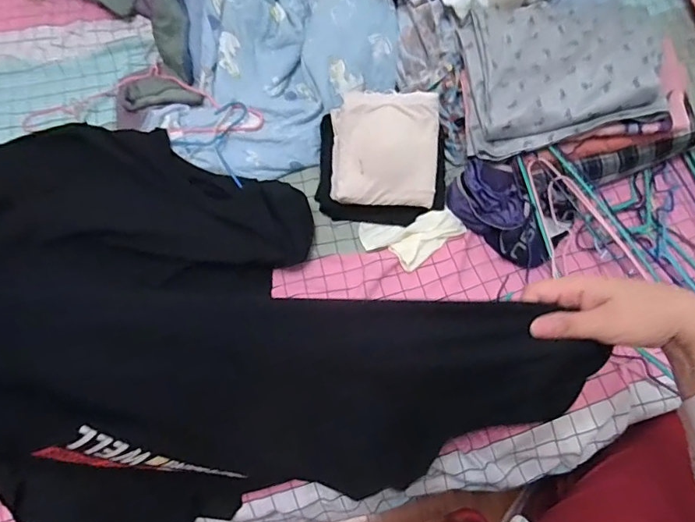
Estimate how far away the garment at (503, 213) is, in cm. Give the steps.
Edges: (453, 180), (549, 259)
True size ≈ 19.7 cm
Apparent size = sqrt((549 - 453)^2 + (259 - 180)^2) = 124 px
Focal length ≈ 470 px
Distance from the camera = focal length * true size / apparent size = 470 * 19.7 / 124 = 74.7 cm
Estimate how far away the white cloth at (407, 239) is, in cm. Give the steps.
Edges: (364, 248), (467, 230)
True size ≈ 16.7 cm
Apparent size = sqrt((467 - 364)^2 + (248 - 230)^2) = 105 px
Distance from the camera = focal length * true size / apparent size = 470 * 16.7 / 105 = 74.8 cm
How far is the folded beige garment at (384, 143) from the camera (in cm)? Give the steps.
Edges: (384, 93), (384, 205)
True size ≈ 17.5 cm
Apparent size = 205 - 93 = 112 px
Distance from the camera = focal length * true size / apparent size = 470 * 17.5 / 112 = 73.4 cm
